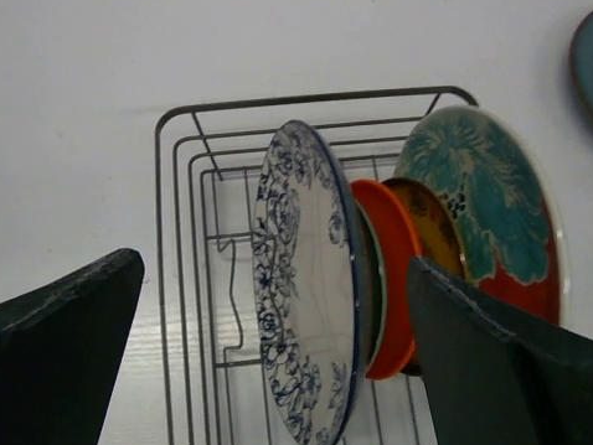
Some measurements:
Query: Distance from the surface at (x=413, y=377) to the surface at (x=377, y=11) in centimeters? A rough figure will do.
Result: 38 centimetres
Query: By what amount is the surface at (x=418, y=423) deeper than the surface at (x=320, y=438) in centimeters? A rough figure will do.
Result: 12 centimetres
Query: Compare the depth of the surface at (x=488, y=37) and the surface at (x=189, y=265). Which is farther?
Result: The surface at (x=488, y=37)
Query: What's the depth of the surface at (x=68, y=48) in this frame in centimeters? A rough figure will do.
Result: 50 centimetres
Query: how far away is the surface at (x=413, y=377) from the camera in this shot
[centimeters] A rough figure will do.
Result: 42 centimetres
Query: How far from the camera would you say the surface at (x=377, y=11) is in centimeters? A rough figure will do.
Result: 53 centimetres
